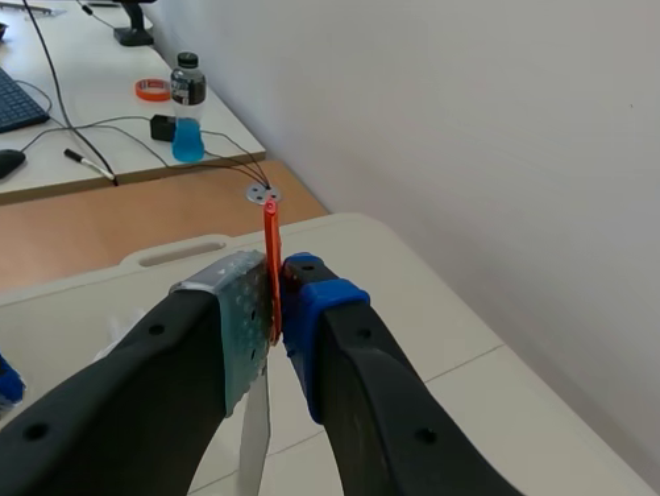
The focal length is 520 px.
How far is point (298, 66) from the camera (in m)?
1.049
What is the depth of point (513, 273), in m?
0.741
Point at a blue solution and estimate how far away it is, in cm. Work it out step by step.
Pixel: (187, 145)
Edge pixels: (188, 118), (188, 161)
Size in pixels = 161 - 118 = 43 px
Real size: about 9.2 cm
Distance from the camera = focal length * real size / size in pixels = 520 * 9.2 / 43 = 111.3 cm
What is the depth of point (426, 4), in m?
0.746
